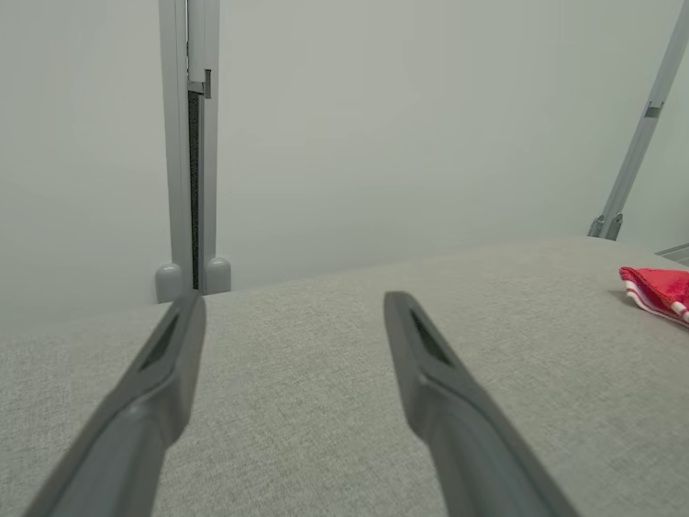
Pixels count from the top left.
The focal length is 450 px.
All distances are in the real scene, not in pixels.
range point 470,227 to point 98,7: 75cm
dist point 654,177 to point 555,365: 118cm
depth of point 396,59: 70cm
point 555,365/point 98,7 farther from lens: point 98,7
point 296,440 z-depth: 22cm
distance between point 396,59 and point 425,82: 7cm
